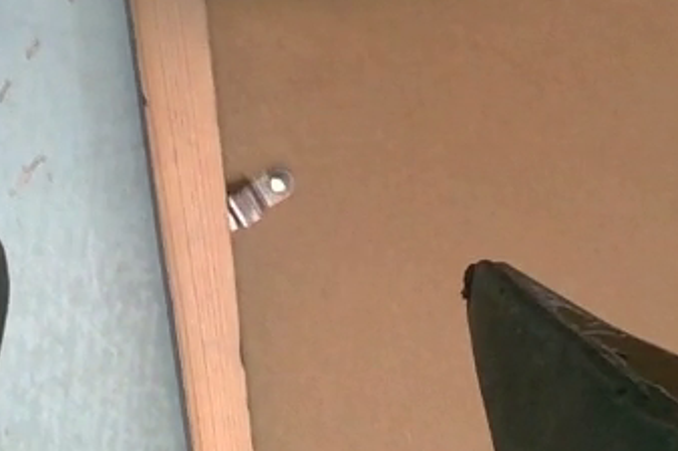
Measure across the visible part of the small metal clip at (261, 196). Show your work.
Actual span ≈ 1.7 cm
Edges: (227, 213), (293, 182)
Apparent span = sqrt((293 - 227)^2 + (213 - 182)^2) = 73 px
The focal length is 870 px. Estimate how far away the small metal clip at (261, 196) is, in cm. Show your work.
Depth = focal length * actual span / apparent span = 870 * 1.7 / 73 = 20.3 cm
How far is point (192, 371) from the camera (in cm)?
20.4
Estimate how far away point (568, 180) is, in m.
0.217
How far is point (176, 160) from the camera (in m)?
0.183
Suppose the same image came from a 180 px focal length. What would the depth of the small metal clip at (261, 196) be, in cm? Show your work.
Depth = focal length * actual span / apparent span = 180 * 1.7 / 73 = 4.2 cm
